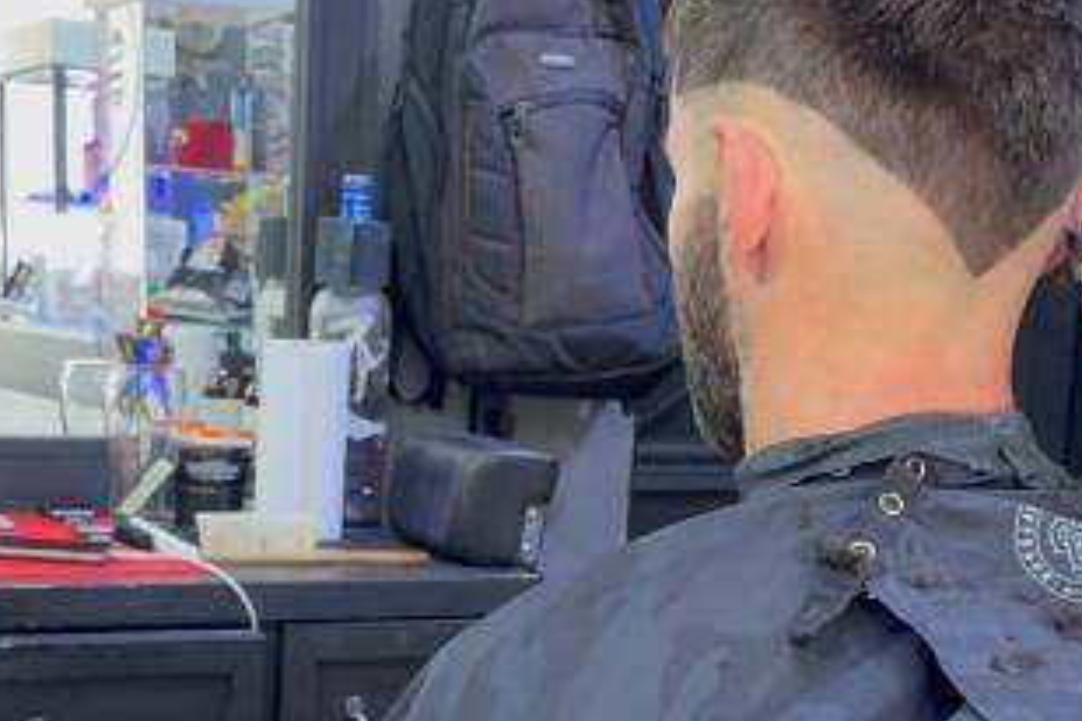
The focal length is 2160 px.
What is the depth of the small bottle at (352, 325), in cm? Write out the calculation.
Endpoints: (350, 175), (348, 526)
Actual size ≈ 36.0 cm
Size in the image = sqrt((350 - 348)^2 + (526 - 175)^2) = 351 px
Depth = focal length * actual size / size in the image = 2160 * 36.0 / 351 = 221.5 cm
